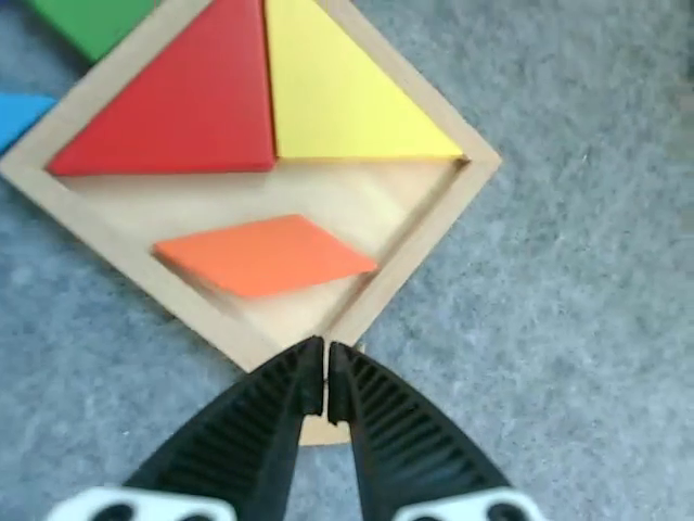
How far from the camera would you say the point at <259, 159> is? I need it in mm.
164
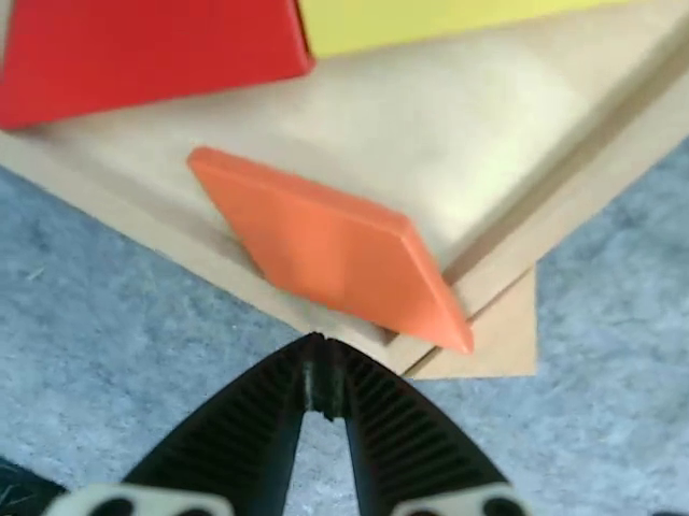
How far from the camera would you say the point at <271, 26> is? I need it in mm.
82
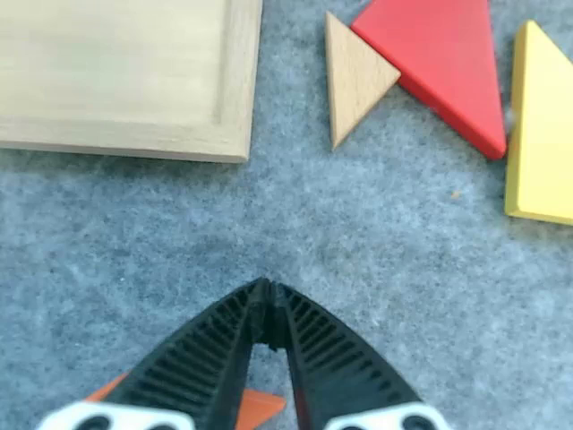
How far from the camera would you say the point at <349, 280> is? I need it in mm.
134
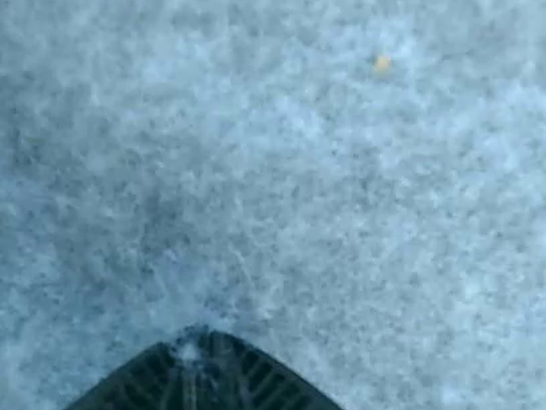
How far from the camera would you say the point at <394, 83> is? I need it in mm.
115
